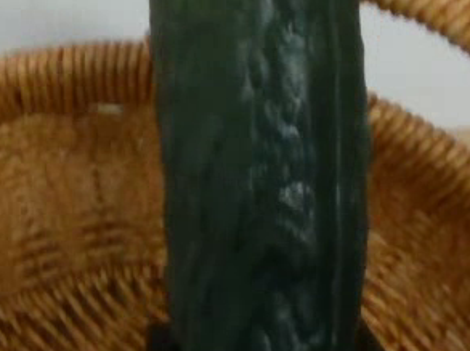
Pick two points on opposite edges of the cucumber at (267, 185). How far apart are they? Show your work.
True size ≈ 3.1 cm
Edges: (165, 192), (366, 179)
Size in the image = √((366 − 165)² + (192 − 179)²) = 201 px
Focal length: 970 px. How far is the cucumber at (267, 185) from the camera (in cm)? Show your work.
Distance from the camera = focal length × true size ÷ size in the image = 970 × 3.1 ÷ 201 = 15.0 cm
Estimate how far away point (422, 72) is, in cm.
31.3
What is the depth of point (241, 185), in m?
0.145
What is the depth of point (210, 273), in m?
0.152
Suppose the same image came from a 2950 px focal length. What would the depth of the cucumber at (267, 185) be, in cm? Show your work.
Distance from the camera = focal length × true size ÷ size in the image = 2950 × 3.1 ÷ 201 = 45.5 cm
